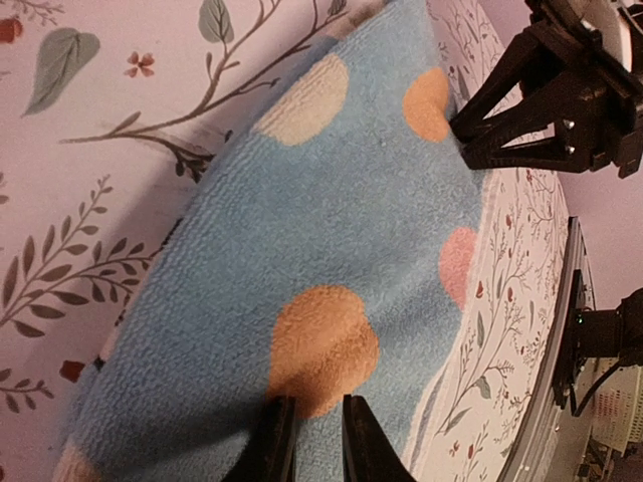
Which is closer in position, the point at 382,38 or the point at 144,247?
the point at 144,247

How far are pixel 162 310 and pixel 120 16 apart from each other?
97 millimetres

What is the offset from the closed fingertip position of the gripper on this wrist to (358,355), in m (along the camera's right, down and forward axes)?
(0.014, -0.010, 0.020)

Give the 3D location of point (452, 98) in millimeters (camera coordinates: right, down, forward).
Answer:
(87, -89, 198)

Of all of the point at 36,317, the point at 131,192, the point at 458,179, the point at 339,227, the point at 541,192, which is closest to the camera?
the point at 36,317

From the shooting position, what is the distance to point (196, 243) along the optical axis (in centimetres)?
8.6

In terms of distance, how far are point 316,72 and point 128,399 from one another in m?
0.12

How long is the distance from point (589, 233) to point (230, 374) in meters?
0.64

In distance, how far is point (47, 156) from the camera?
0.07 metres

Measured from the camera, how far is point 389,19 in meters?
0.14

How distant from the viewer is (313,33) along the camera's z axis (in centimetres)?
13.8

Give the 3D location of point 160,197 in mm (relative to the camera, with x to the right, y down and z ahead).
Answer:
(-45, -11, 91)

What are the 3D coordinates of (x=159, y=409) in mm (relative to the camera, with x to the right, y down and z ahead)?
(-41, 44, 74)

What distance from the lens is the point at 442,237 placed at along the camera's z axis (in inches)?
6.06

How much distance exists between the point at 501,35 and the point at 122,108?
46.0 cm

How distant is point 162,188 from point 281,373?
65 millimetres

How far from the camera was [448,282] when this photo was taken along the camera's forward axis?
152 millimetres

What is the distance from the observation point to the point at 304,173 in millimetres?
112

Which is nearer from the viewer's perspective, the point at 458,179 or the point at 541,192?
the point at 458,179

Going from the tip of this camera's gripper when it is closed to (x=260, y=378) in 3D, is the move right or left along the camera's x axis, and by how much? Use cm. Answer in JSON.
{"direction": "left", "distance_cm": 1.7}

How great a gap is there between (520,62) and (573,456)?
64.7 cm

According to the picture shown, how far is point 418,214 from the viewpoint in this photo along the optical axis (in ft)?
0.48

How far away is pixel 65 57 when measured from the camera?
7.5 cm

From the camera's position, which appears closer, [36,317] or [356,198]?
[36,317]

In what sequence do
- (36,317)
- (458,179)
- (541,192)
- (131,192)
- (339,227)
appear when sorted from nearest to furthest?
1. (36,317)
2. (131,192)
3. (339,227)
4. (458,179)
5. (541,192)

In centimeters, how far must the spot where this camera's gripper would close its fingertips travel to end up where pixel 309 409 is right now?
0.9

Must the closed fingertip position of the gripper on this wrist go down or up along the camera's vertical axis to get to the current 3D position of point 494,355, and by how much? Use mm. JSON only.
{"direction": "down", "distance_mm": 30}
